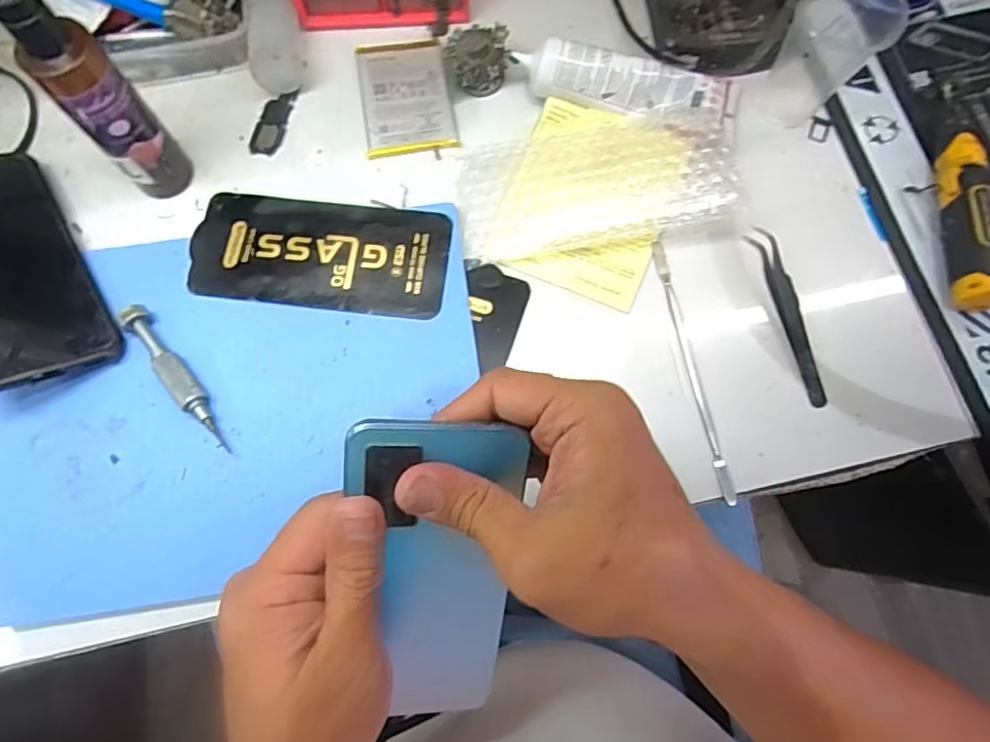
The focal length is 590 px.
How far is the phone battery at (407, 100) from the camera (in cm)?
41.8
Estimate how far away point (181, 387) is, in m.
0.338
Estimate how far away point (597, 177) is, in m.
0.370
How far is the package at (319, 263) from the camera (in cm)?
37.7
